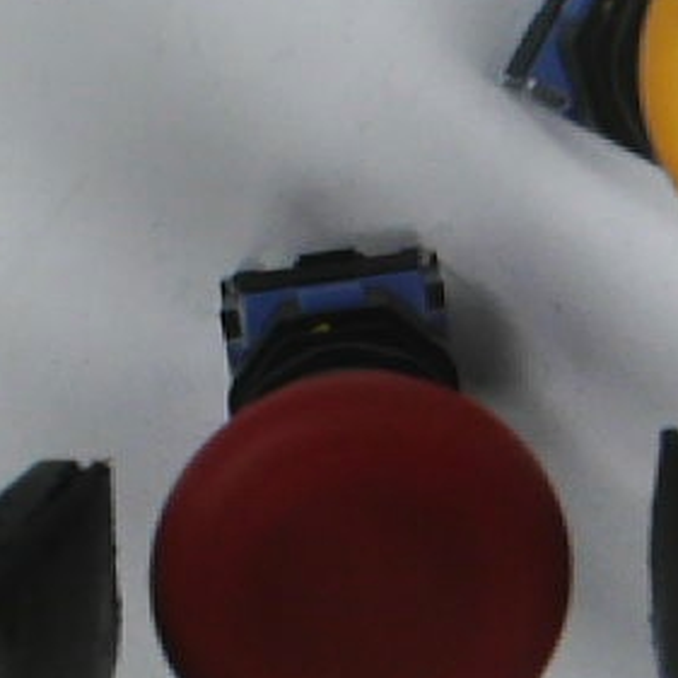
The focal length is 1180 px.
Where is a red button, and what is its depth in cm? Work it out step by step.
Pixel: (365, 560)
Edge pixels: (153, 573), (568, 573)
Size in pixels = 568 - 153 = 415 px
True size ≈ 3.8 cm
Distance = focal length × true size / size in pixels = 1180 × 3.8 / 415 = 10.8 cm
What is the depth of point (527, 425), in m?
0.185
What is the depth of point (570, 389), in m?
0.184
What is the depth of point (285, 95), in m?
0.173
